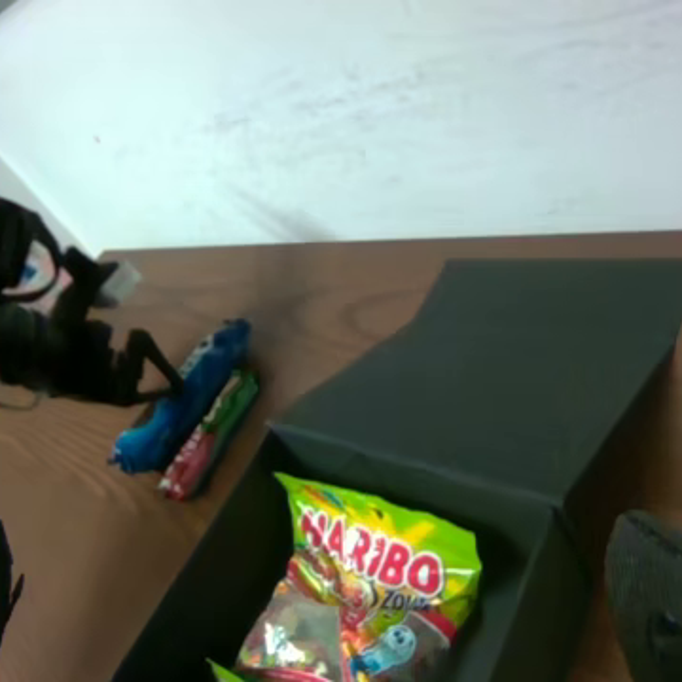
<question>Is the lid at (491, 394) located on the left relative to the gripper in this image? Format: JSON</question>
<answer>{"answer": false}</answer>
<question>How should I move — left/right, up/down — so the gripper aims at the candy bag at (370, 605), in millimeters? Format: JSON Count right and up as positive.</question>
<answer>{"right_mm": 40, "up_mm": -216}</answer>
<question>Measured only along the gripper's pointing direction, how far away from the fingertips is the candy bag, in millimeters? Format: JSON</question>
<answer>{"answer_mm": 186}</answer>
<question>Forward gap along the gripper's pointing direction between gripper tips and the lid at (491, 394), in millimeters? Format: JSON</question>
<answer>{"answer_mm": 264}</answer>
